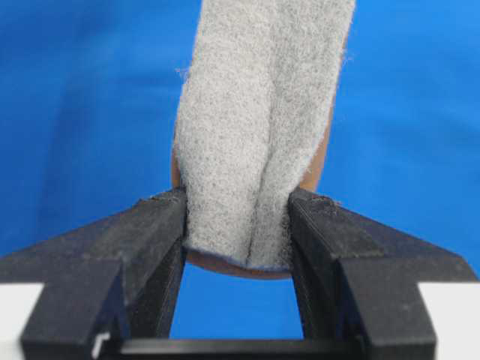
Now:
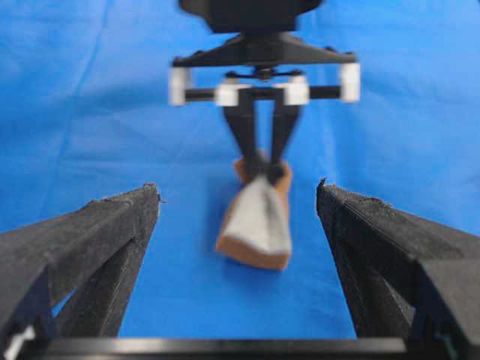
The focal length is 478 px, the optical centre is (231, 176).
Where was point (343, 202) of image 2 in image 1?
on the gripper
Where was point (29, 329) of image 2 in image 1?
on the gripper
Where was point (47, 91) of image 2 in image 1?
out of view
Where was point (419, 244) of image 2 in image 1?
on the gripper
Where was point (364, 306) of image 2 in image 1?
on the gripper
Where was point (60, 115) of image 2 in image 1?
[97, 19]
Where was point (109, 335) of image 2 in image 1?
on the gripper
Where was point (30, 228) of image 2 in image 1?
on the gripper
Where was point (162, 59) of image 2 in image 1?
out of view
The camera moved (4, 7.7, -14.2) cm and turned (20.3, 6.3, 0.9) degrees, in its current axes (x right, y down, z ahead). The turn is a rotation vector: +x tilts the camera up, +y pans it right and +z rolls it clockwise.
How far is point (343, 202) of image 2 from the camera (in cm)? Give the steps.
In image 1: it moves with the camera, so can't triangulate
Depth ≈ 13.7 cm
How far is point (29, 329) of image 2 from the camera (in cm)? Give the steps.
In image 1: it moves with the camera, so can't triangulate
Depth ≈ 8.9 cm
